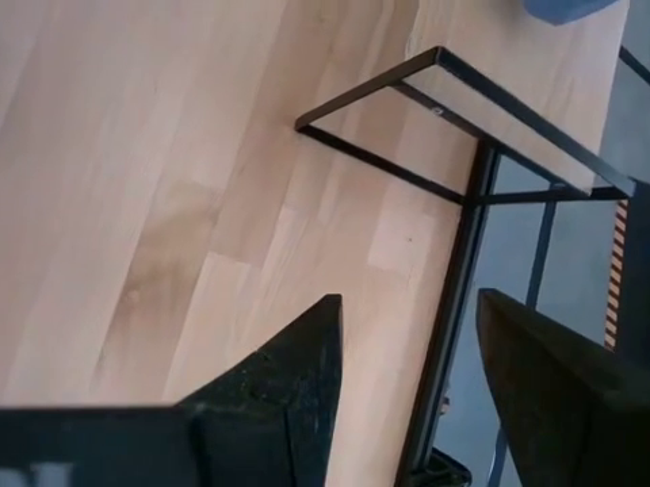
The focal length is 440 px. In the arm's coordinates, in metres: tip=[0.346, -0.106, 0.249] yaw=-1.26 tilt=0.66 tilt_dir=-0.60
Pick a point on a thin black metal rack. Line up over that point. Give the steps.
Thin black metal rack: at (478, 198)
Where the gripper would land: (195, 272)
Offset right in the picture: about 0.279 m
Offset up in the picture: about 0.073 m
Picture right, in the arm's axes = (cos(yaw), sin(yaw)) = (cos(-1.26), sin(-1.26)) = (0.306, -0.952)
Picture up, in the arm's axes = (-sin(yaw), cos(yaw)) = (0.952, 0.306)
Move = offset right * picture right + offset up * picture up = 0.279 * (0.306, -0.952) + 0.073 * (0.952, 0.306) = (0.155, -0.243) m
New position = tip + move = (0.346, -0.106) + (0.155, -0.243) = (0.501, -0.349) m
Length of the move = sqrt(0.155^2 + (-0.243)^2) = 0.288 m
Lined up before the move (within 0.02 m)? 0.288 >= 0.02, so no
